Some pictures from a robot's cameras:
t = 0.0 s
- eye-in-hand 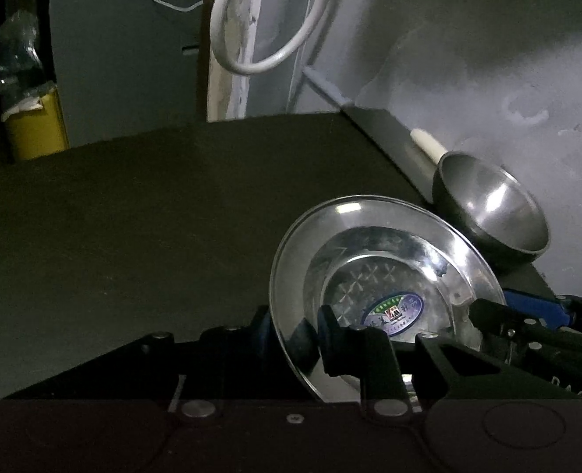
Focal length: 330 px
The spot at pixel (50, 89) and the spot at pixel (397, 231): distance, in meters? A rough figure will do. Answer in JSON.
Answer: {"result_m": 1.41}
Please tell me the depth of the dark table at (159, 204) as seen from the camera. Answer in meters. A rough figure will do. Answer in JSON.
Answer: {"result_m": 0.23}
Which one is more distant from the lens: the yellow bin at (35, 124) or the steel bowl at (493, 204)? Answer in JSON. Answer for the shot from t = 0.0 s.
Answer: {"result": "yellow bin"}
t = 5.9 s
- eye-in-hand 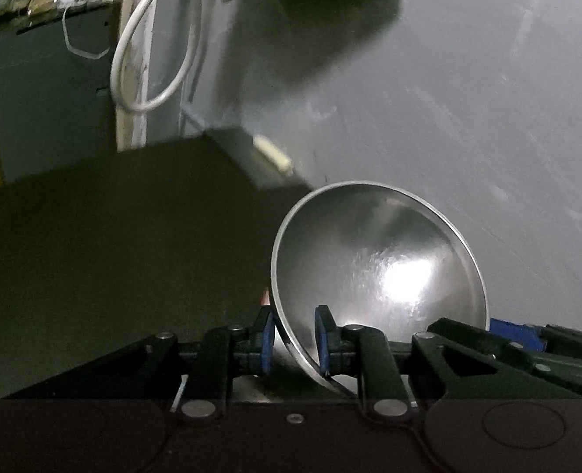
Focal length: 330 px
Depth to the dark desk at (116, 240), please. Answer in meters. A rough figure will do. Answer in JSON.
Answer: {"result_m": 0.32}
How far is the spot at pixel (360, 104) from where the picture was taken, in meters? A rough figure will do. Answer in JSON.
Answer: {"result_m": 0.38}
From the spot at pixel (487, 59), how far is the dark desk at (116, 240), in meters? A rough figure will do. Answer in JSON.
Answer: {"result_m": 0.43}
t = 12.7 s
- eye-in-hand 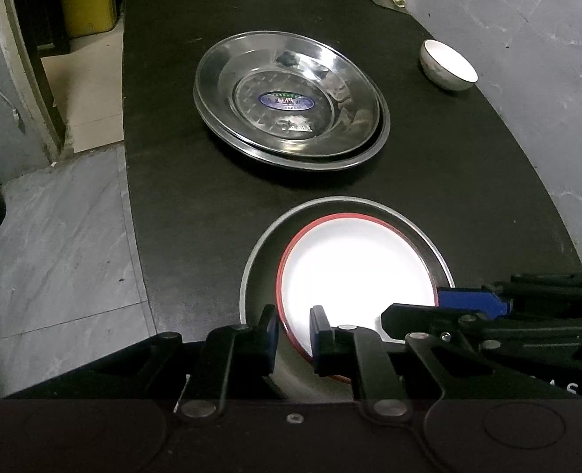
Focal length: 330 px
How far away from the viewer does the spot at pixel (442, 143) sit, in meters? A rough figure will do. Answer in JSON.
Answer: {"result_m": 0.32}
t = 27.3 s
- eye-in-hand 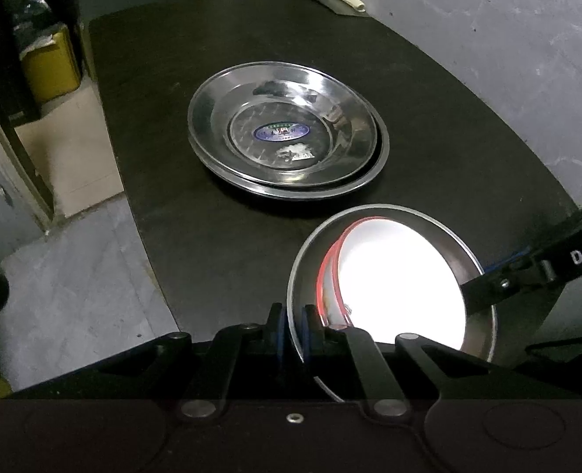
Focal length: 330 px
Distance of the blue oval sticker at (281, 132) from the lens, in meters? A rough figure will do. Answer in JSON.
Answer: {"result_m": 0.28}
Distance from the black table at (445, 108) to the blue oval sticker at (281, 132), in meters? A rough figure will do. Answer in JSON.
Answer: {"result_m": 0.24}
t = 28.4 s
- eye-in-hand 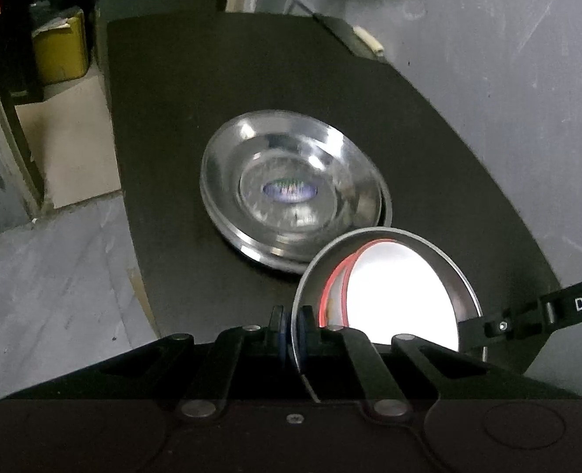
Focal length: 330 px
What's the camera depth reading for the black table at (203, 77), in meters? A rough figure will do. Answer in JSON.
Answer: {"result_m": 0.37}
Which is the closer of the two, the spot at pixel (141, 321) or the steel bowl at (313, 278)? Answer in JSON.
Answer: {"result": "steel bowl at (313, 278)"}
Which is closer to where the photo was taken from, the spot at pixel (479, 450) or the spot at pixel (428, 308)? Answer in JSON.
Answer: {"result": "spot at pixel (479, 450)"}
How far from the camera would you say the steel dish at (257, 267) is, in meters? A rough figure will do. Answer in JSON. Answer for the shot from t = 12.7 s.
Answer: {"result_m": 0.16}
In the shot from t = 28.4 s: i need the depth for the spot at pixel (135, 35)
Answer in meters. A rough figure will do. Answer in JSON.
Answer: {"result_m": 0.39}
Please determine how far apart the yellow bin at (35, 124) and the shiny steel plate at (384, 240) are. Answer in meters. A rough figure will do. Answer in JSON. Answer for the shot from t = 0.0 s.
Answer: {"result_m": 1.44}
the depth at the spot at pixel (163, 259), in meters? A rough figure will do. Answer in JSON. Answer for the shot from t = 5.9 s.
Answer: {"result_m": 0.32}
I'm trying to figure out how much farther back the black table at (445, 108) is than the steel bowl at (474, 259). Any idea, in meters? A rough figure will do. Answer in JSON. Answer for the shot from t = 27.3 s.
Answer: {"result_m": 0.19}
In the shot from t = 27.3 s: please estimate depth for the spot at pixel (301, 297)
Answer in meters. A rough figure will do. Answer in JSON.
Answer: {"result_m": 0.15}
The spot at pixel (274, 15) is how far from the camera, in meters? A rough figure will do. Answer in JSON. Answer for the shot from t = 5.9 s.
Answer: {"result_m": 0.42}
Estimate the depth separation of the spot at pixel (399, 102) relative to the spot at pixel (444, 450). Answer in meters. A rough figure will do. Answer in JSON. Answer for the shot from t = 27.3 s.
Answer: {"result_m": 0.31}
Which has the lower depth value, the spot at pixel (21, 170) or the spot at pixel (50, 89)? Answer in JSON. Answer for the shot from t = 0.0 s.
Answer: {"result": "spot at pixel (21, 170)"}
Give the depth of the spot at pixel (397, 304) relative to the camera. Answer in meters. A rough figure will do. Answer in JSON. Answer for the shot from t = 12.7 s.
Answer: {"result_m": 0.16}
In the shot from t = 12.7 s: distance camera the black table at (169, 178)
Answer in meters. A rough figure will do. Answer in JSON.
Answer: {"result_m": 0.23}
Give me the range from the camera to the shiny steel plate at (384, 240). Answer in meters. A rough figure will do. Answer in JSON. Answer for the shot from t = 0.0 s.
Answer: {"result_m": 0.20}
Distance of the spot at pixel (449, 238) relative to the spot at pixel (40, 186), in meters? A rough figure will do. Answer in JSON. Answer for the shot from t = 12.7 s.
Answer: {"result_m": 1.23}
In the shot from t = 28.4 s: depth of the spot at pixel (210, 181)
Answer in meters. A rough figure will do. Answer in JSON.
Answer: {"result_m": 0.25}
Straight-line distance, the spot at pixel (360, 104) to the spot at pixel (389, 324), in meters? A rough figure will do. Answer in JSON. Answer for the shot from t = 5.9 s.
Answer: {"result_m": 0.30}
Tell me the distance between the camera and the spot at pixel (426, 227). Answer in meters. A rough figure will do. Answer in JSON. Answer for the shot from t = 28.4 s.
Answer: {"result_m": 0.33}
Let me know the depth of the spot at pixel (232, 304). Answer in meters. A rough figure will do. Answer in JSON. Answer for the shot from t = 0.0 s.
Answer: {"result_m": 0.19}
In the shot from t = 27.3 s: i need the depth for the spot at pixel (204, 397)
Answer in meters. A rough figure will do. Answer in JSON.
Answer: {"result_m": 0.06}
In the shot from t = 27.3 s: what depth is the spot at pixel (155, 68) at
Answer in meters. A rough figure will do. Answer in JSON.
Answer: {"result_m": 0.33}
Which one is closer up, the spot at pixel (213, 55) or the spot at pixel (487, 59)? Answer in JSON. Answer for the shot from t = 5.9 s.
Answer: {"result": "spot at pixel (487, 59)"}
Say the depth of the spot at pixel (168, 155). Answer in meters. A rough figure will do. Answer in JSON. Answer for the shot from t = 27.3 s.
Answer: {"result_m": 0.26}
